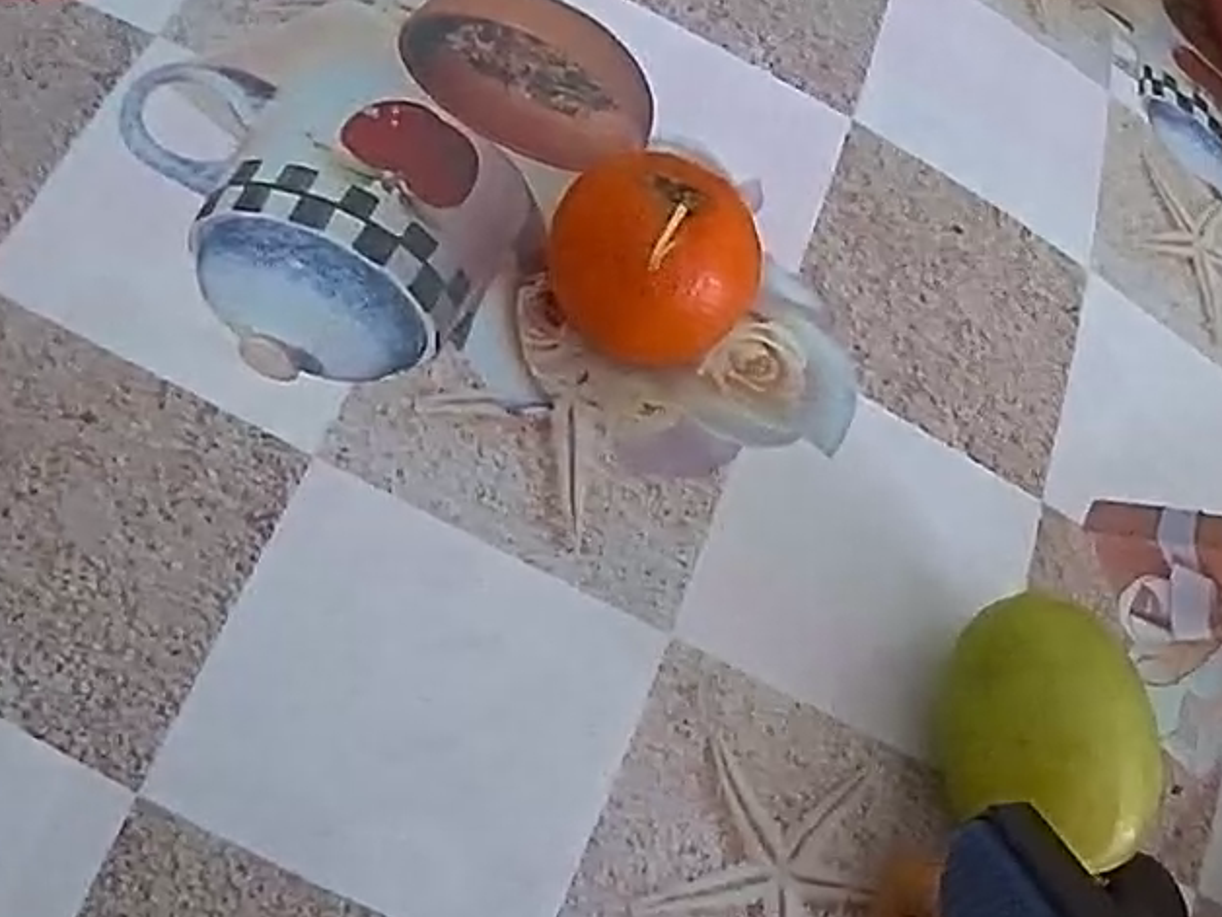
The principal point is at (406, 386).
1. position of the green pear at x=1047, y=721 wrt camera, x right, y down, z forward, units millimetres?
[98, 42, 170]
